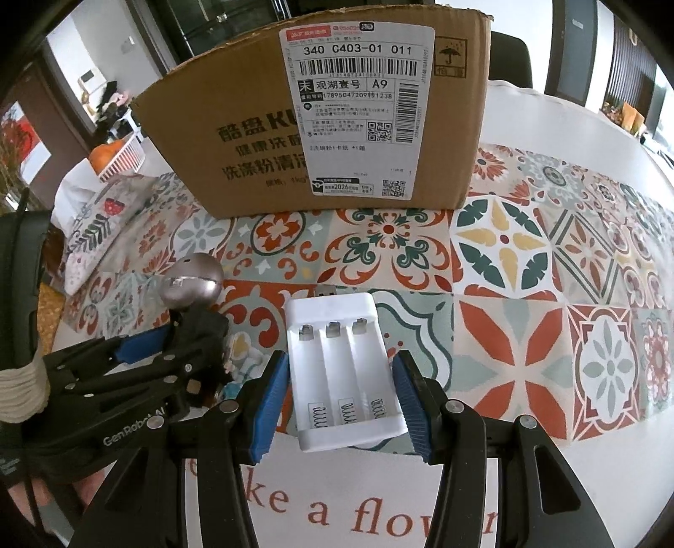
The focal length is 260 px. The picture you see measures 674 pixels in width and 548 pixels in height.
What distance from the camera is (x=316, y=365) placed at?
0.384 ft

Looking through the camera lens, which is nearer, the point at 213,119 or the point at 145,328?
the point at 213,119

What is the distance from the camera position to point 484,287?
0.155 m

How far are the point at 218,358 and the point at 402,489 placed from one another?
13.8 cm

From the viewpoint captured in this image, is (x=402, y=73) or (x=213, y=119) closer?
(x=402, y=73)

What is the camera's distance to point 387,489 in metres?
0.113

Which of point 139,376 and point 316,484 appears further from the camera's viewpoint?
point 316,484

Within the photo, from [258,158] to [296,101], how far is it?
0.182ft

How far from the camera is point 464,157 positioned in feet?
0.450

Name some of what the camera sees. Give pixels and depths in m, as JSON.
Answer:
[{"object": "cardboard box", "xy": [319, 122], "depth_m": 0.131}, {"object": "white battery charger", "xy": [343, 366], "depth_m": 0.116}]

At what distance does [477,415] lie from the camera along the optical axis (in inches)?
2.59

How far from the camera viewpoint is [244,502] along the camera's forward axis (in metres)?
0.043

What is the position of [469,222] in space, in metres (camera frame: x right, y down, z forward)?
(0.100, -0.053, 0.181)

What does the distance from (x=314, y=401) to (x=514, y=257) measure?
16.7 centimetres

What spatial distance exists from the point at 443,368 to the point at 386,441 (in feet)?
0.174

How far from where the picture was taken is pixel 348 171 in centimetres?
16.6

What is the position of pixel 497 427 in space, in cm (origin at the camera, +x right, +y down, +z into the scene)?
(5.1, 4.4, 6.4)

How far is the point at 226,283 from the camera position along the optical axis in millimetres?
197
